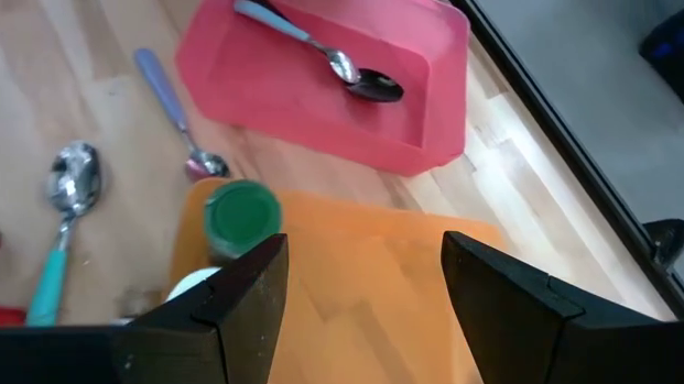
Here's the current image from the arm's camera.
**how far away is the green-capped jar near 242,215 from the camera in this shot
Use mm. Format: JSON**
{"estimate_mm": 206}

**Could you work out the distance between the green-capped jar near 242,215 and the surface at 378,307 in mm? Format: JSON**
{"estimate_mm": 170}

**Tell me how far into the scene the surface at 378,307 sits, measured from the camera. Use mm. Format: JSON**
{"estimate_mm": 319}

**What's the depth of the surface at 347,370 in this frame in mm? Format: JSON**
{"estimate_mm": 295}

**From where this photo was taken, how far away is the surface at 628,61 in mm? Format: JSON**
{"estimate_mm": 2092}

